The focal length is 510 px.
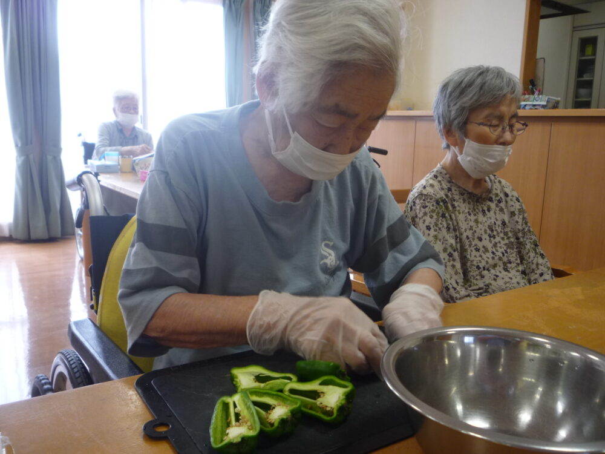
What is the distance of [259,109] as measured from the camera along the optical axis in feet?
3.49

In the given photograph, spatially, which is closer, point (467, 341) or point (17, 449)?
point (17, 449)

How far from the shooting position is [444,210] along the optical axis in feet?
5.31

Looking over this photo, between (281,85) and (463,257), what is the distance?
98 centimetres

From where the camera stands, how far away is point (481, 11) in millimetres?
4531

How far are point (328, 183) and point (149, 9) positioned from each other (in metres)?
4.67

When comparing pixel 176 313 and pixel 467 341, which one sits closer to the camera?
pixel 467 341

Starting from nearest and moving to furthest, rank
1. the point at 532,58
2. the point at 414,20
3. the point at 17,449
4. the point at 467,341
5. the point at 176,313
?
the point at 17,449 → the point at 467,341 → the point at 176,313 → the point at 532,58 → the point at 414,20

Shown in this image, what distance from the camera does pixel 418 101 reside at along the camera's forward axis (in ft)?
16.9

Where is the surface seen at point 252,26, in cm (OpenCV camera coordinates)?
(-53, -214, 549)

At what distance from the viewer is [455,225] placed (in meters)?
1.63

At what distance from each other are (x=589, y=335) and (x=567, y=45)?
568 cm

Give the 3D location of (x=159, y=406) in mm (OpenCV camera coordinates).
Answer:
(-186, 234, 669)

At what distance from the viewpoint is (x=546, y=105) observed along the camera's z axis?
344 centimetres

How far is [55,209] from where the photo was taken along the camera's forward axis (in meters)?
4.74

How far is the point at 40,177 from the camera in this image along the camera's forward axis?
15.4 feet

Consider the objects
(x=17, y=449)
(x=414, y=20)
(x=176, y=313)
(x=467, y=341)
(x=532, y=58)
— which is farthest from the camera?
(x=414, y=20)

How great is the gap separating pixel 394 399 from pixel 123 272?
1.63 feet

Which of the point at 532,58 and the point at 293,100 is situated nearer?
the point at 293,100

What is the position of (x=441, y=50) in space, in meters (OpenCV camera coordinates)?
(1.33, -1.69, 4.92)

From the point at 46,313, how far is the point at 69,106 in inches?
101

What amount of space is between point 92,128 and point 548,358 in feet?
16.4

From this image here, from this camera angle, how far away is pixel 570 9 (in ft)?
15.3
